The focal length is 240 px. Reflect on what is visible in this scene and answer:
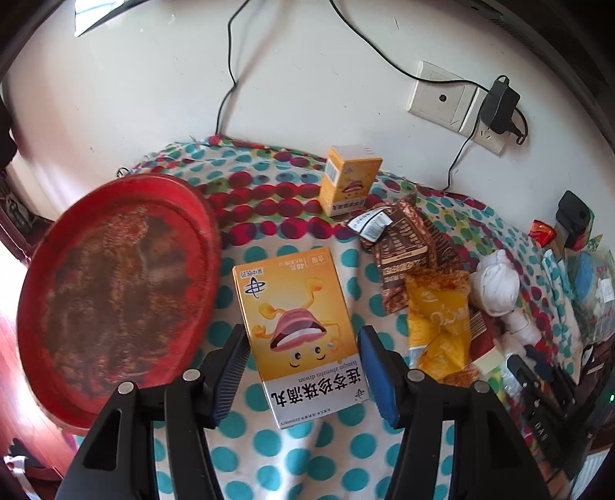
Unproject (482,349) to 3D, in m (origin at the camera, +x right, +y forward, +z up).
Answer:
(0.171, 0.166, -0.079)

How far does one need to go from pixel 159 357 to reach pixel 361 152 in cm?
28.7

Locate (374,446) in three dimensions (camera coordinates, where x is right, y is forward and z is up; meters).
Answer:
(0.062, 0.154, -0.157)

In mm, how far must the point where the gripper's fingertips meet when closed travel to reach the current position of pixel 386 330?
123

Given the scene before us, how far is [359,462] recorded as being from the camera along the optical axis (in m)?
0.146

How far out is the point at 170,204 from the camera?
27.6 centimetres

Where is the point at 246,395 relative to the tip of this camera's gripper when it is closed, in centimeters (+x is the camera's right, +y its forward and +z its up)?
(-4.7, 4.3, -7.4)

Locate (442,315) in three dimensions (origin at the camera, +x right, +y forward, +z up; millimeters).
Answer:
(112, 162, -40)

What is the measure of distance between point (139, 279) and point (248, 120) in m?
0.293

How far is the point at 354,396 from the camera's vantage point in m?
0.104

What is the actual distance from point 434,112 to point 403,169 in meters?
0.118

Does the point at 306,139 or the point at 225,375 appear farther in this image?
the point at 306,139

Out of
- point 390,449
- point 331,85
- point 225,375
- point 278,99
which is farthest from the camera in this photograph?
point 278,99

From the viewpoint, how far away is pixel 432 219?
0.308m

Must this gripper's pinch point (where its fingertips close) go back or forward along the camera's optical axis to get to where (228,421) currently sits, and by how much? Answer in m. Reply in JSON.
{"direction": "forward", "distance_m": 0.028}

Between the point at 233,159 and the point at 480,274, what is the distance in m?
0.378

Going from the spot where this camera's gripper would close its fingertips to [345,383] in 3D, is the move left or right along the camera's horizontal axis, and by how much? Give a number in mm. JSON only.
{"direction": "right", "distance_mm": 21}

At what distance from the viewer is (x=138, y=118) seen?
0.330 meters

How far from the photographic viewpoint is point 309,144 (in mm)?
351

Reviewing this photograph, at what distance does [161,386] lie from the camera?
6.8 centimetres

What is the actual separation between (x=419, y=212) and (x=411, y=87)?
0.193m

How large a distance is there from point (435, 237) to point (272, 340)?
193 mm

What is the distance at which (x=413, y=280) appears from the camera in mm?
180

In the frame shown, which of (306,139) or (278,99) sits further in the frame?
(306,139)

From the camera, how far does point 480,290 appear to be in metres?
0.201

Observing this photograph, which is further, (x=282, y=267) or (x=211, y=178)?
(x=211, y=178)

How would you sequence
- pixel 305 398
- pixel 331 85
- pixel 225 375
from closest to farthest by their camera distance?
pixel 225 375
pixel 305 398
pixel 331 85
